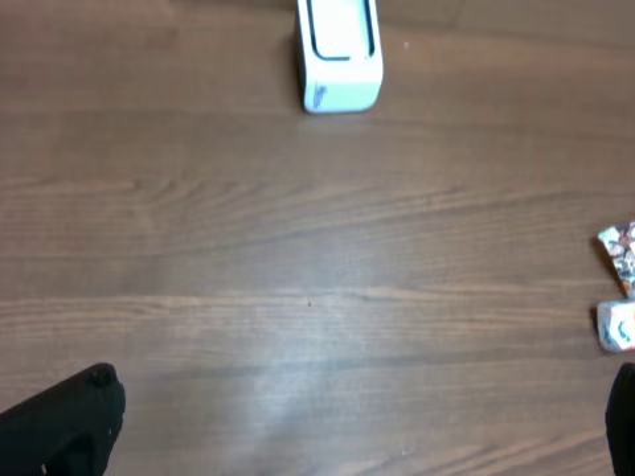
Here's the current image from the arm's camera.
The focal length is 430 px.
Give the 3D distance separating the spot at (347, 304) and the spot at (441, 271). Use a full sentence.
Between the spot at (347, 304) and the spot at (441, 271), the distance is 11.5 cm.
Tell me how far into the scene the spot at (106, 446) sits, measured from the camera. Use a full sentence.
By my estimate, the spot at (106, 446) is 9.4 cm from the camera.
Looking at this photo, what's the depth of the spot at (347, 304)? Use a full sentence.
The distance between the lens and the spot at (347, 304) is 44.2 cm.
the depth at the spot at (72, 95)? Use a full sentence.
The spot at (72, 95) has a depth from the camera of 47.7 cm.
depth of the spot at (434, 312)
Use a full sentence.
From the viewpoint of this photo, the spot at (434, 312) is 45.3 cm away.
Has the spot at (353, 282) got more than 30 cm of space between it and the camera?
yes
